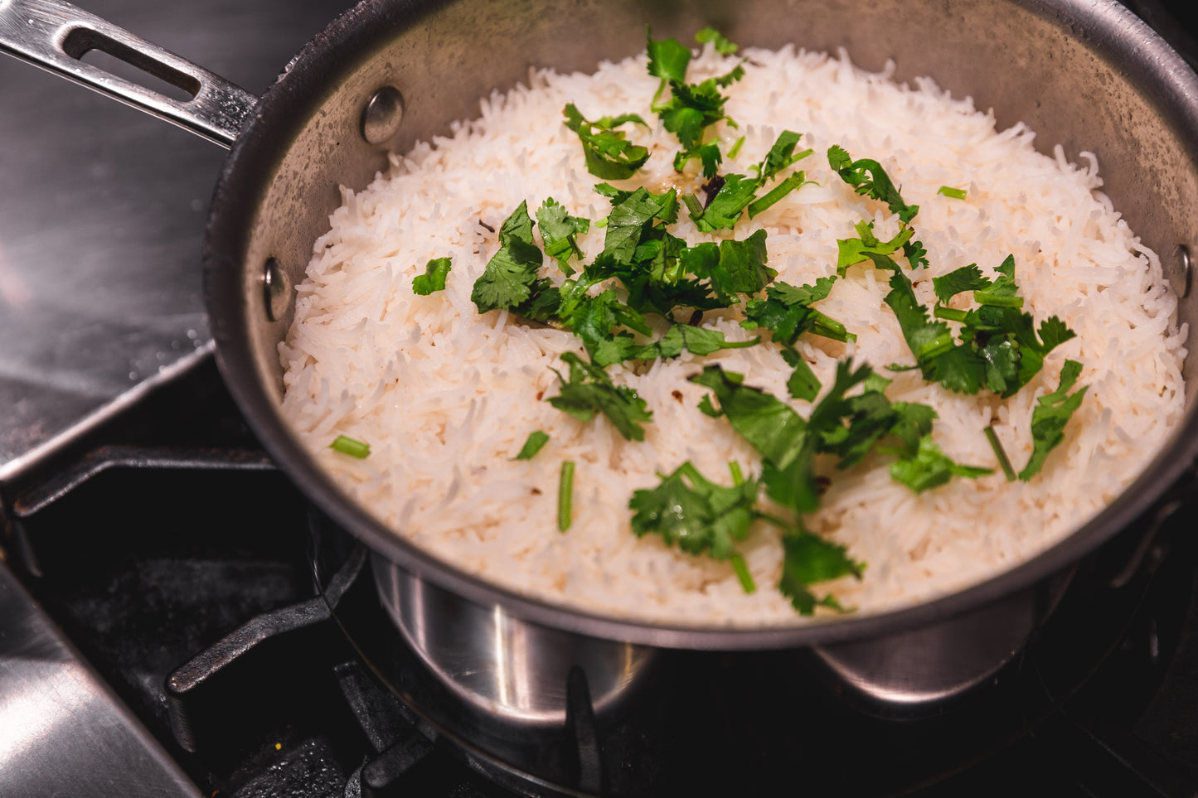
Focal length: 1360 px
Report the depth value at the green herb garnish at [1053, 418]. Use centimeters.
About 35.6cm.
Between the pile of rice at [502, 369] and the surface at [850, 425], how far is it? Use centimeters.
About 9.8cm.
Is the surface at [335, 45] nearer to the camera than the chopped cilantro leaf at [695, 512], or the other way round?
The chopped cilantro leaf at [695, 512].
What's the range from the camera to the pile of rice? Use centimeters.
About 38.1cm.
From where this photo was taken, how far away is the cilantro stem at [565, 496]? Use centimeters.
About 34.6cm.
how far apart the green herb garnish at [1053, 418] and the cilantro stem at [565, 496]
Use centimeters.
About 13.0cm.
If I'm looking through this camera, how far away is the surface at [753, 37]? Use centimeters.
About 48.8cm.
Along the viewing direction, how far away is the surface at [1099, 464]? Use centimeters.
About 34.8cm.
